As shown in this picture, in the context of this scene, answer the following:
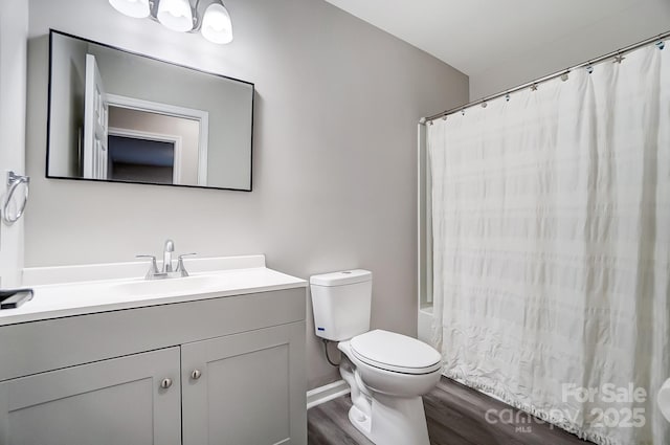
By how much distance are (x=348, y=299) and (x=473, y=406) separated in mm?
969

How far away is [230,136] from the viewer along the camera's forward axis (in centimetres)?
154

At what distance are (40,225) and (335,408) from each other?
1.67m

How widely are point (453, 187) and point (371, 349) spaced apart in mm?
1261

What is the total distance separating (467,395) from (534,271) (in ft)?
2.89

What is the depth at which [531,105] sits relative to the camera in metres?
1.71

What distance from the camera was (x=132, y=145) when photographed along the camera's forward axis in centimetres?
132

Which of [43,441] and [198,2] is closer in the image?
[43,441]

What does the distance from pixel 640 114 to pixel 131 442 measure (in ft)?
7.66

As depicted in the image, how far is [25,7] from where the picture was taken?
1110 mm

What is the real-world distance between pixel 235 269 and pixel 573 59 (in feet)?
8.58

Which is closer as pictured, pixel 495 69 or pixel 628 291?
pixel 628 291

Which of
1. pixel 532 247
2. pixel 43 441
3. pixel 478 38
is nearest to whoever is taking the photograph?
pixel 43 441

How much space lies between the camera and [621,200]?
1.39 meters

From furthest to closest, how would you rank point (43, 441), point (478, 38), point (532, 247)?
point (478, 38), point (532, 247), point (43, 441)

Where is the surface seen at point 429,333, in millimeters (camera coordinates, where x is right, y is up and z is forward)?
(709, -830, 2262)

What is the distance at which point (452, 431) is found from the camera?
1.56 m

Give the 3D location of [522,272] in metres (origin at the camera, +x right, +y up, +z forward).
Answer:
(1.09, -0.29, 1.75)

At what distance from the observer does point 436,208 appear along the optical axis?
2234mm

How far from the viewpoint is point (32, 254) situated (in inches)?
44.9

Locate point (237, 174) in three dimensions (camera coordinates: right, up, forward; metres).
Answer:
(-0.50, 0.25, 1.55)

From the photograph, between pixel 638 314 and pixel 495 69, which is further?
pixel 495 69

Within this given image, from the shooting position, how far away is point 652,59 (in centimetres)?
132
